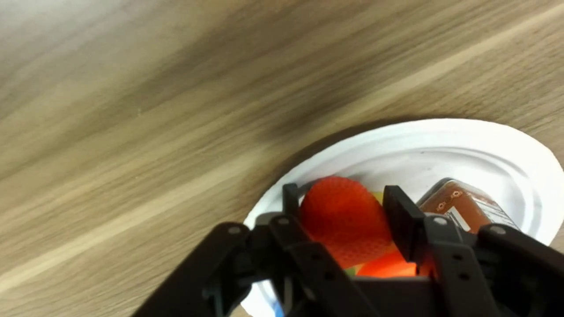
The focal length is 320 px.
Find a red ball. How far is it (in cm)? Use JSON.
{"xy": [346, 224], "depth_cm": 15.4}
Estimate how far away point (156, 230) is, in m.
0.206
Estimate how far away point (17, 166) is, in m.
0.168
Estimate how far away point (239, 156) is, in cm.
17.9
